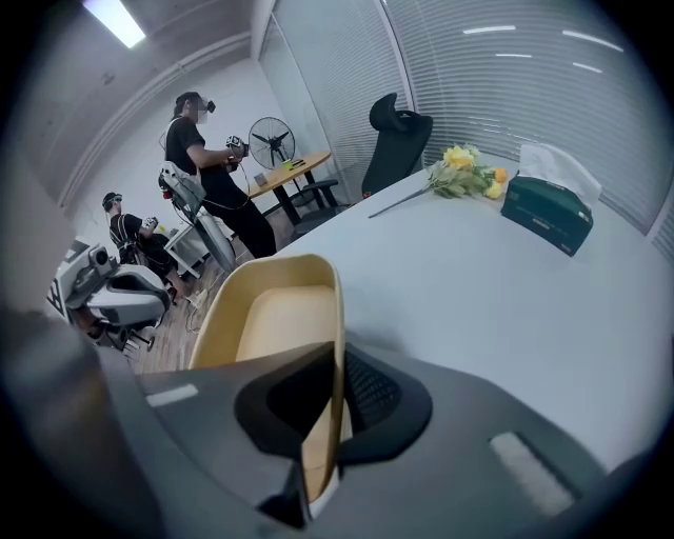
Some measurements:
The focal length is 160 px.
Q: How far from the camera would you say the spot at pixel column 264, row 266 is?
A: 15.5 cm
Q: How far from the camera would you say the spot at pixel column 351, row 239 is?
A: 30.4 cm
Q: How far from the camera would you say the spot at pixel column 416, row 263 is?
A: 21.9 cm
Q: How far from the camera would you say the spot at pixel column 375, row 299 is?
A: 20.5 cm
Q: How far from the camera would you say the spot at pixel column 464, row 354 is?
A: 12.6 cm
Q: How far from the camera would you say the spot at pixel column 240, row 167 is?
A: 208.4 cm
